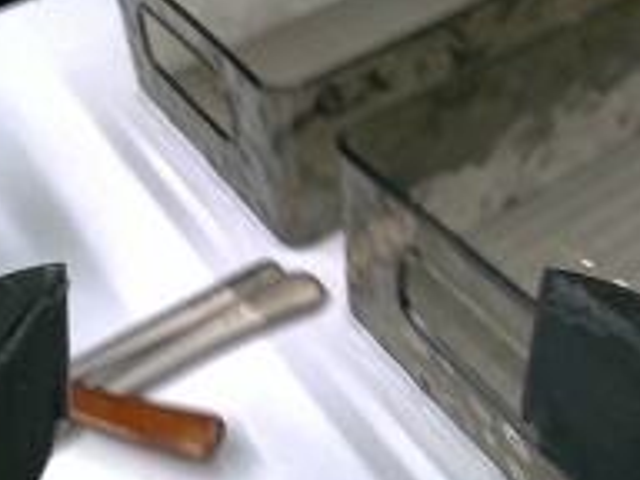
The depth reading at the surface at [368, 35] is 38.9 centimeters.
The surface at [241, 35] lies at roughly 39.2 centimeters from the camera.
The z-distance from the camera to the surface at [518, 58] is 24.2 centimeters.
